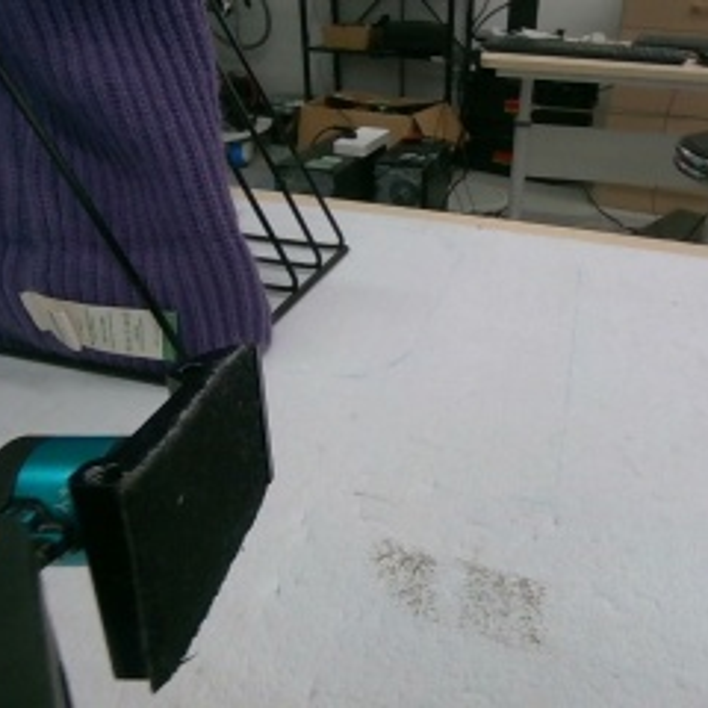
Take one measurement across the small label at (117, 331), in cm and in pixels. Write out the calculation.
Actual size ≈ 5.6 cm
Edges: (33, 318), (164, 339)
Size in the image = √((164 − 33)² + (339 − 318)²) = 133 px
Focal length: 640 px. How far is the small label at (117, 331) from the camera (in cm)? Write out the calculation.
Distance = focal length × actual size ÷ size in the image = 640 × 5.6 ÷ 133 = 26.9 cm
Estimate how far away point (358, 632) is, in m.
0.17
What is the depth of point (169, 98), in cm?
22.9
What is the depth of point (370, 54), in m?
2.91
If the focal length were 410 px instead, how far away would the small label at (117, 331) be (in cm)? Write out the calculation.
Distance = focal length × actual size ÷ size in the image = 410 × 5.6 ÷ 133 = 17.3 cm
